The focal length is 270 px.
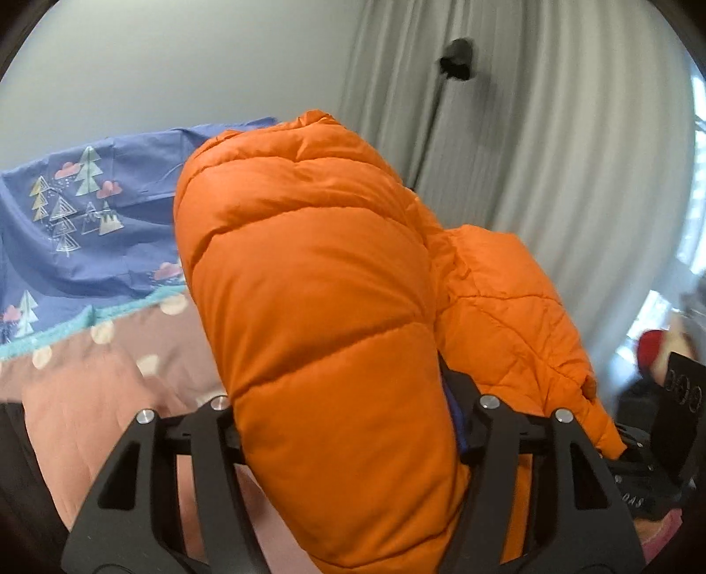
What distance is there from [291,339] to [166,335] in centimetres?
53.2

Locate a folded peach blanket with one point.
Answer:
(80, 433)

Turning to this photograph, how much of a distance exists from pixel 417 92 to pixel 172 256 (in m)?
1.103

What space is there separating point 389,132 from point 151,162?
949mm

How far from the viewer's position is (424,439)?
0.069 metres

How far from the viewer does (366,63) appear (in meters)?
1.017

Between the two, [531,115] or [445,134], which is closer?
[531,115]

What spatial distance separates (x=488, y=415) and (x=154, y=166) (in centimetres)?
94.8

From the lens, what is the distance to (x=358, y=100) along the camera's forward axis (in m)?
1.122

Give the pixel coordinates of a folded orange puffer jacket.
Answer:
(318, 309)

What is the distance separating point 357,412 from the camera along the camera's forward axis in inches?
2.74

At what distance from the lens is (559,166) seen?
2.131 ft

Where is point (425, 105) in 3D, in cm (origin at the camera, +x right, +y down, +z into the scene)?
(28.9, -69.8, 89.8)

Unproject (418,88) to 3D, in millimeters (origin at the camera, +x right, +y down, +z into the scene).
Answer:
(268, -793, 897)

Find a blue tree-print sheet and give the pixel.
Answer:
[88, 221]

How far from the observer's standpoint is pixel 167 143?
642mm

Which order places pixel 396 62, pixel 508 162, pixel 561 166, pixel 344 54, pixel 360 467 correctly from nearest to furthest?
pixel 360 467 → pixel 561 166 → pixel 508 162 → pixel 396 62 → pixel 344 54

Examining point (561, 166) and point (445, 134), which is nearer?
point (561, 166)

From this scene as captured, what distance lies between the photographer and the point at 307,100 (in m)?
1.116

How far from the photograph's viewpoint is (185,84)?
680 mm
